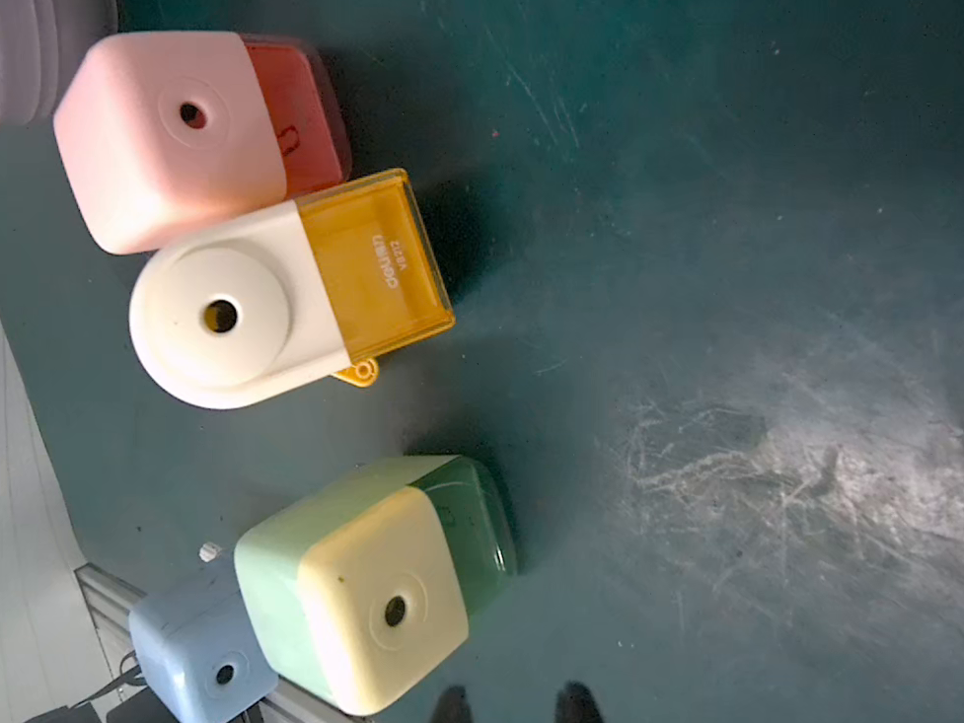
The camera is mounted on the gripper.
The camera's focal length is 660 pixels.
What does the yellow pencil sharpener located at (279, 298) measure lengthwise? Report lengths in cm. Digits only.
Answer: 8.4
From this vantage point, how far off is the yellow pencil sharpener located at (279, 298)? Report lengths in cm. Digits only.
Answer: 18.2
